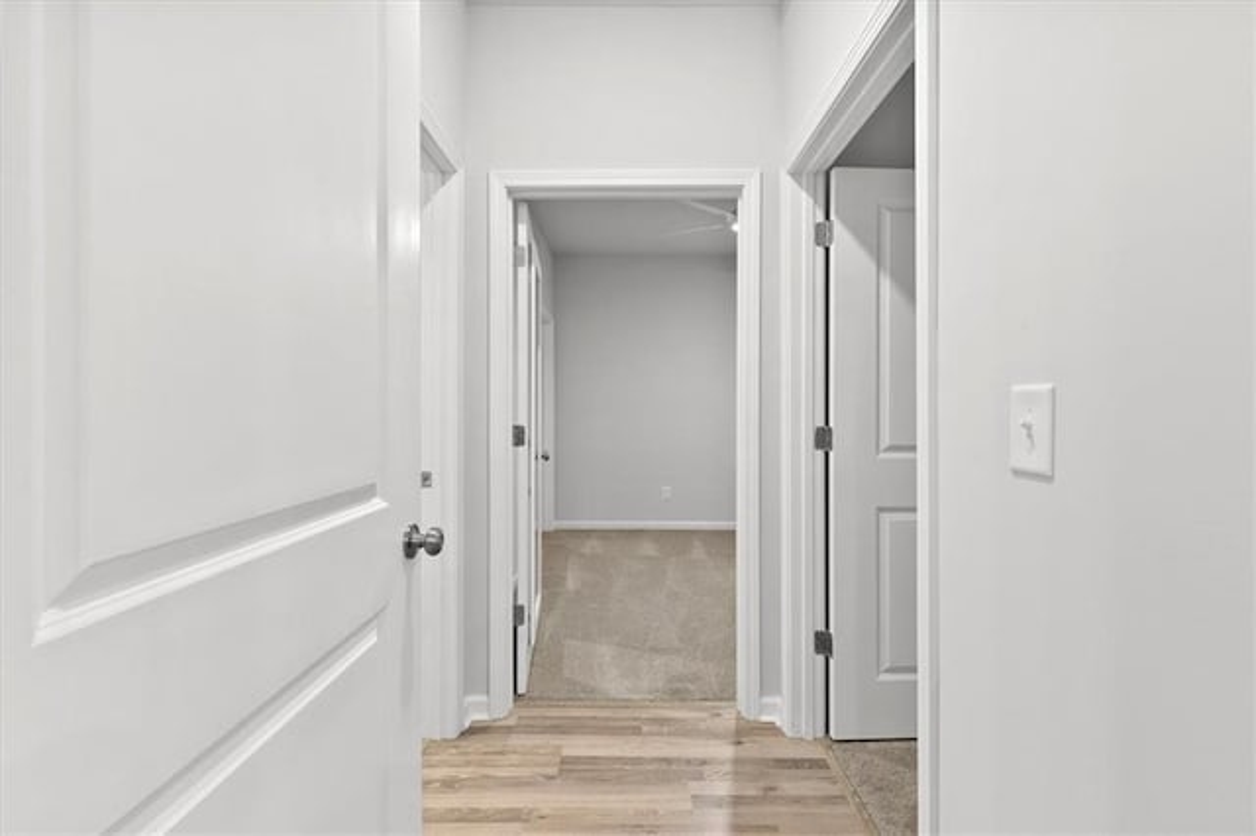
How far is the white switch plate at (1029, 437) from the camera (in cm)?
107.9
